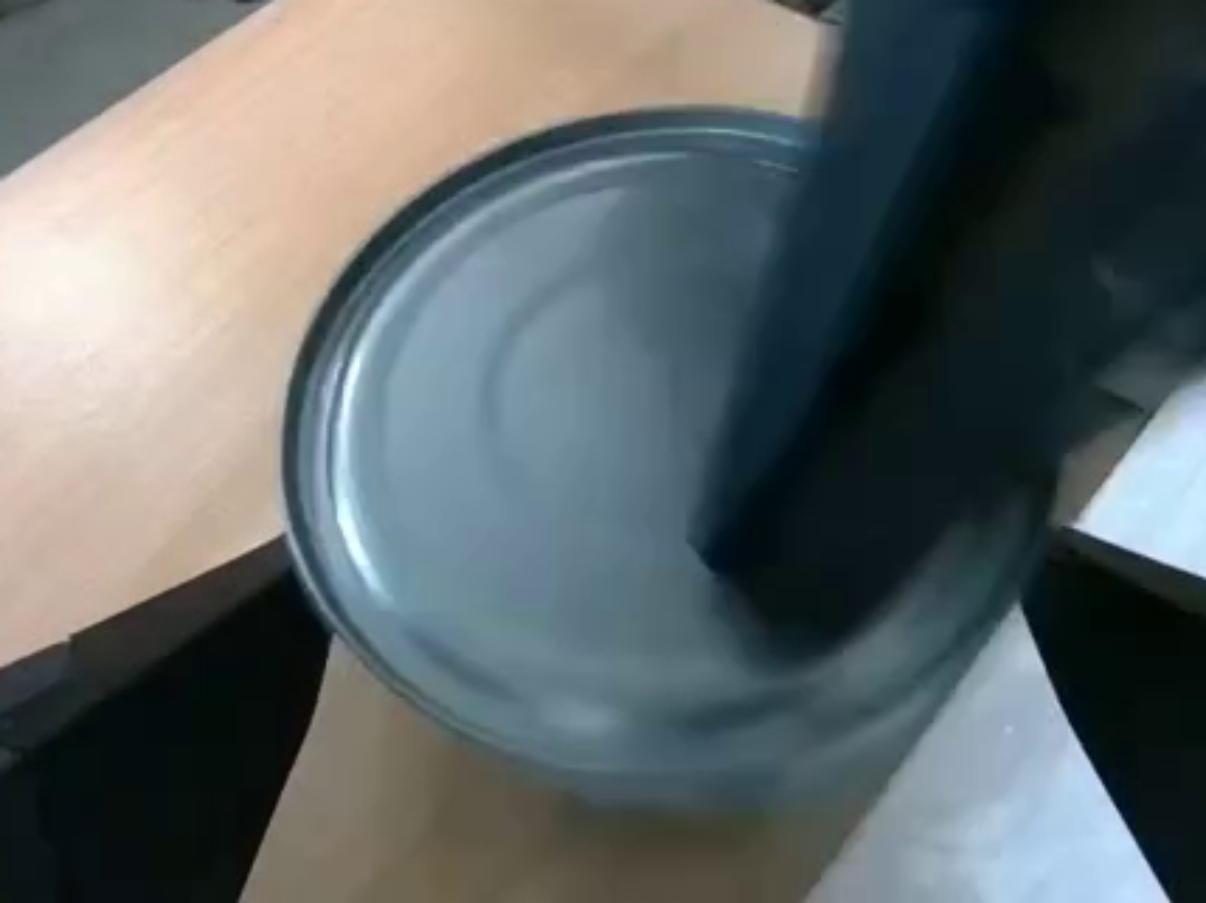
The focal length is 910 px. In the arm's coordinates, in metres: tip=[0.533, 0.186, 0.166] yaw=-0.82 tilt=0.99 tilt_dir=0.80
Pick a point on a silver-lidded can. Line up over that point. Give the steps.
Silver-lidded can: at (580, 271)
Spot straight below the gripper: (688, 565)
Error right in the image ≈ -0.010 m
Error up in the image ≈ 0.022 m
Image right, in the arm's axes = (cos(yaw), sin(yaw)) = (cos(-0.82), sin(-0.82)) = (0.682, -0.731)
Image up, in the arm's axes = (-sin(yaw), cos(yaw)) = (0.731, 0.682)
Move = error right × image right + error up × image up = -0.010 × (0.682, -0.731) + 0.022 × (0.731, 0.682) = (0.009, 0.022) m
Target = tip + move = (0.533, 0.186) + (0.009, 0.022) = (0.542, 0.208) m
Distance to move = √(0.009² + 0.022²) = 0.024 m
Lined up before moving (within 0.02 m)? 0.024 ≥ 0.02, so no
